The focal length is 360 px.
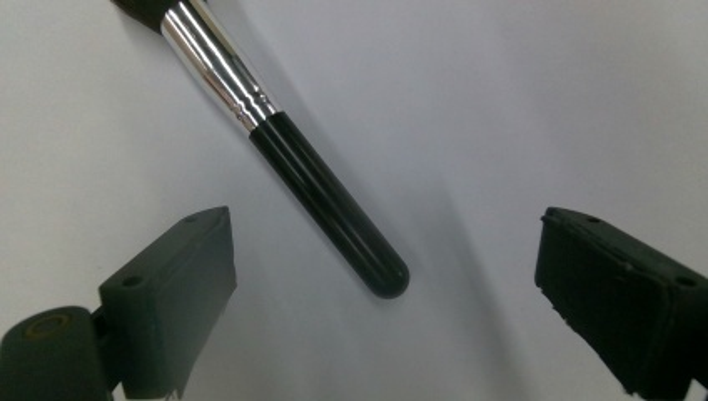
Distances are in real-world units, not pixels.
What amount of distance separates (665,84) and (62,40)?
9.57 inches

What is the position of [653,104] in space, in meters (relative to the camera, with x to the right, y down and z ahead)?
(0.120, -0.038, 0.144)

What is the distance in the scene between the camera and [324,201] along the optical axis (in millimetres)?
131

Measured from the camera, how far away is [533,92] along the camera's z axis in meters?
0.144

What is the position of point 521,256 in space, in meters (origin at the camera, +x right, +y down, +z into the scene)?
(0.067, 0.023, 0.144)

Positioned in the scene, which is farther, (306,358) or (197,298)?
(306,358)

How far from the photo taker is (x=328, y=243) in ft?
0.475

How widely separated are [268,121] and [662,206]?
157 mm

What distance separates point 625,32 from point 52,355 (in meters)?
0.199

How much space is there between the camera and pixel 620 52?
0.473 feet

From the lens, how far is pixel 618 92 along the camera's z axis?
14.4 cm

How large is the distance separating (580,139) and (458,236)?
6.2 cm

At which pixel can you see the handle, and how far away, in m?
(326, 208), 0.131 m

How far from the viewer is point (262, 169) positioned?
145 mm

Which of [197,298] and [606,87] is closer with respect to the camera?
[197,298]

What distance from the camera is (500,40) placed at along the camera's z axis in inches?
5.69

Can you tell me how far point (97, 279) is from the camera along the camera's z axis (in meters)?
0.145
